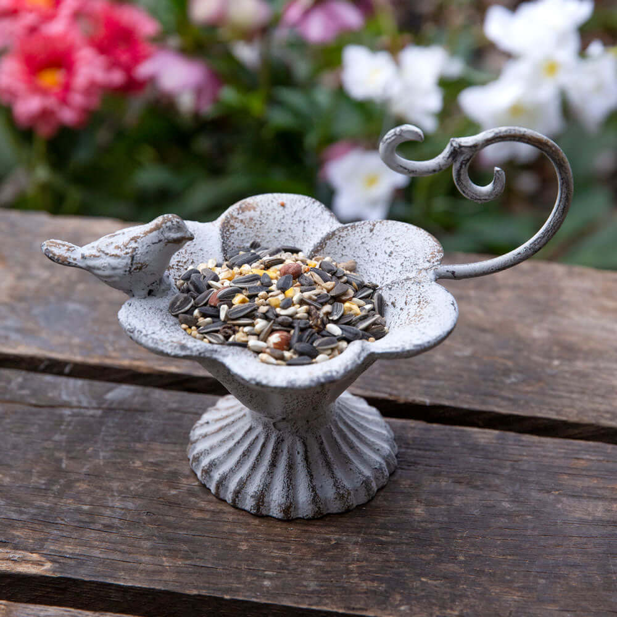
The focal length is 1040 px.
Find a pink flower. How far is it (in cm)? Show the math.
Position in the image: (182, 79)
Opposite edges: (145, 60), (216, 98)
Apparent size = sqrt((216 - 145)**2 + (98 - 60)**2) = 81 px
True size ~ 4.7 cm
Depth = focal length * true size / apparent size = 1040 * 4.7 / 81 = 60.3 cm
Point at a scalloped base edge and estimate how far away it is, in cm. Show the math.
Position in the image: (293, 459)
Opposite edges: (189, 457), (395, 459)
Apparent size = sqrt((395 - 189)**2 + (459 - 457)**2) = 206 px
True size ~ 7.4 cm
Depth = focal length * true size / apparent size = 1040 * 7.4 / 206 = 37.4 cm
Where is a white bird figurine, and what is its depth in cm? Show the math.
Position in the image: (127, 255)
Opposite edges: (53, 261), (192, 239)
Apparent size = sqrt((192 - 53)**2 + (261 - 239)**2) = 141 px
True size ~ 4.7 cm
Depth = focal length * true size / apparent size = 1040 * 4.7 / 141 = 34.7 cm
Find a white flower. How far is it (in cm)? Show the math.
Position in the image: (513, 110)
Opposite edges: (459, 94), (562, 124)
Apparent size = sqrt((562 - 459)**2 + (124 - 94)**2) = 107 px
True size ~ 5.3 cm
Depth = focal length * true size / apparent size = 1040 * 5.3 / 107 = 51.5 cm
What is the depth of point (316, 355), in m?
0.34
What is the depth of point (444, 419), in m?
0.42
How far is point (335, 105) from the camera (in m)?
0.60
